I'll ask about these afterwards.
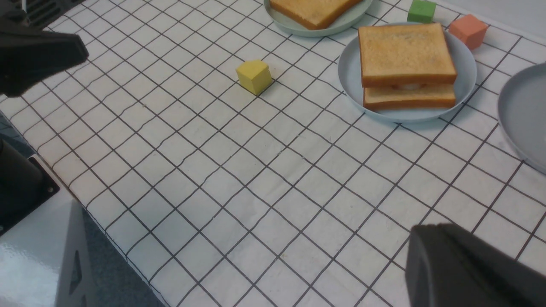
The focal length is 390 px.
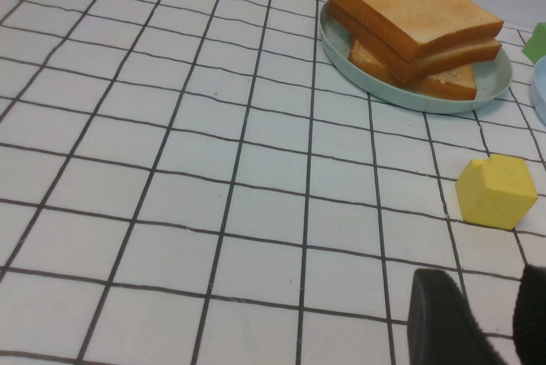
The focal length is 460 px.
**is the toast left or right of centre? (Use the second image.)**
right

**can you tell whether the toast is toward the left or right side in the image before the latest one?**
right

